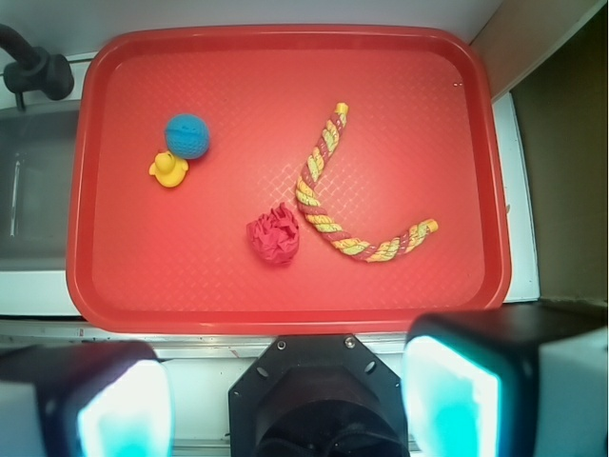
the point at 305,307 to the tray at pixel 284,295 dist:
2.1 centimeters
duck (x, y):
169,169
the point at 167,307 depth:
27.5 centimeters
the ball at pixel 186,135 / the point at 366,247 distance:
18.3 centimeters
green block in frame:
no
